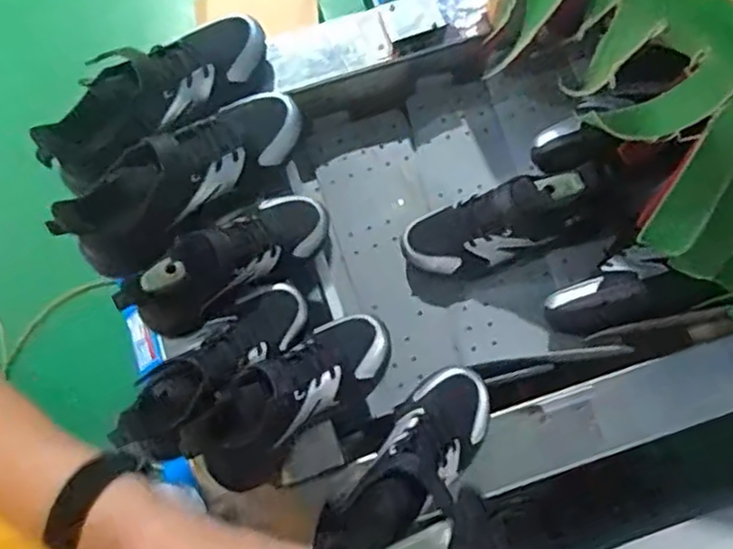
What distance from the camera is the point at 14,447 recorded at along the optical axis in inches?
14.69

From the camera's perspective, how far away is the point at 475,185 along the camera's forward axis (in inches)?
34.51

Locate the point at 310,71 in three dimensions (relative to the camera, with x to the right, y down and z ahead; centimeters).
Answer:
(-7.1, -25.8, 87.1)

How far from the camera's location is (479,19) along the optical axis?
858 millimetres

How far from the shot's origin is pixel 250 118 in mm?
779

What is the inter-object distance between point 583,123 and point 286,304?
0.399 meters

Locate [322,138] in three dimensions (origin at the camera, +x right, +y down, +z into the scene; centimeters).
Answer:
(-5.9, -18.3, 91.9)

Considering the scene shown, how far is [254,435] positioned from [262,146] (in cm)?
32.1

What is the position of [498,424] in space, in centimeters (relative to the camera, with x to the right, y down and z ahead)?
(14.4, 16.5, 74.8)

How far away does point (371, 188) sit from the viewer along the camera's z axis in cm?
89.5

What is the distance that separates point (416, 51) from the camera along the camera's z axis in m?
0.866

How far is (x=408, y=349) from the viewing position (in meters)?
0.840

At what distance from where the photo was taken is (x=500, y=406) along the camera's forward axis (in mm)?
768

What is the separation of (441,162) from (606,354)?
0.317 m

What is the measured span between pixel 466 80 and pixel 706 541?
61.4 cm

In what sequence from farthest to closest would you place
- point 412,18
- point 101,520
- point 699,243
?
point 412,18
point 699,243
point 101,520

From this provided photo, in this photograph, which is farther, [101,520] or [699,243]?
[699,243]

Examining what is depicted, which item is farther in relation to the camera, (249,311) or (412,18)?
(412,18)

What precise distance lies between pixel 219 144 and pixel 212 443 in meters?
0.322

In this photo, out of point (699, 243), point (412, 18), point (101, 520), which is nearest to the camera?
point (101, 520)

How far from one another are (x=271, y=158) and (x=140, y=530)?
20.19 inches

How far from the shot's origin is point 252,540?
34.9 centimetres

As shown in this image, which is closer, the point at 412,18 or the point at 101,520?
the point at 101,520
